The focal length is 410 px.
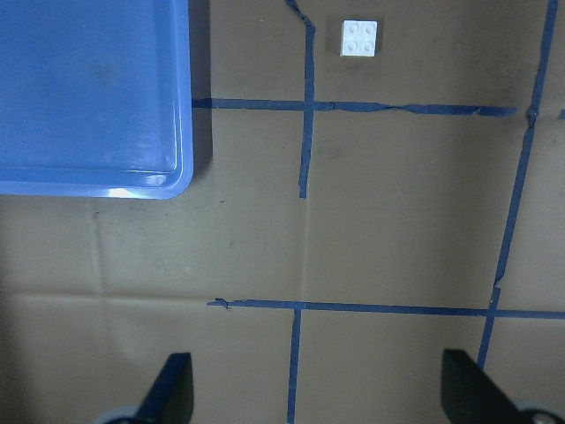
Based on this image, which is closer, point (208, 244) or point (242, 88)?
point (242, 88)

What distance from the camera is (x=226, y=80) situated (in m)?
0.432

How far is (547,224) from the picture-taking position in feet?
1.539

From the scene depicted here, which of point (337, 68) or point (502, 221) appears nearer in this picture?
point (337, 68)

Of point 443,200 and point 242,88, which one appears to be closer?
point 242,88

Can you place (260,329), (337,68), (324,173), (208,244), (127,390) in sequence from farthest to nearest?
1. (127,390)
2. (260,329)
3. (208,244)
4. (324,173)
5. (337,68)

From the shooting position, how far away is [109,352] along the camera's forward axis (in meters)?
0.539

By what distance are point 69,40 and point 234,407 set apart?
19.28 inches

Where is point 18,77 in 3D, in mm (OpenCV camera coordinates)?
(-283, -144, 436)

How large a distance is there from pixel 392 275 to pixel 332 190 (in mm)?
129

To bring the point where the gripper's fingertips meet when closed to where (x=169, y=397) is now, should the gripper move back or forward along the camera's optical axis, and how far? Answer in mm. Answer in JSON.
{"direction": "back", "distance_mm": 44}

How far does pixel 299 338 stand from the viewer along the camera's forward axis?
0.524 m

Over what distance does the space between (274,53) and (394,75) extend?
0.415 feet

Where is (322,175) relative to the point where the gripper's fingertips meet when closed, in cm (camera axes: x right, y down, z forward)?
(3.1, -9.9, 29.9)

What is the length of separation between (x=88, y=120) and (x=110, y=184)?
0.074m

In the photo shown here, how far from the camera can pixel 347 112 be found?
438mm

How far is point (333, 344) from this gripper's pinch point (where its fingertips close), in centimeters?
38.4

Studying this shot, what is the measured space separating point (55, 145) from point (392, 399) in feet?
1.715

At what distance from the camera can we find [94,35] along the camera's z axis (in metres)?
0.421

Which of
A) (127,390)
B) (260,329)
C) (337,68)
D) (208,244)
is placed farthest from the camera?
(127,390)

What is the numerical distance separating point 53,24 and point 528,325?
0.641 meters

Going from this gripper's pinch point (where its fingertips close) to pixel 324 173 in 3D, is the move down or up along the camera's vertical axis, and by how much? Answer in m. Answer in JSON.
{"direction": "up", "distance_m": 0.101}

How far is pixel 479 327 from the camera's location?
512mm

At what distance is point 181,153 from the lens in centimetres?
42.7

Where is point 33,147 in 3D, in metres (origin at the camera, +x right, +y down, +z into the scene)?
(-0.280, -0.072, 0.458)

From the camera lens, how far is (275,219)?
1.564 ft

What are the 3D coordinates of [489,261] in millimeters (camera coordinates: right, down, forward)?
(242, 58, 485)
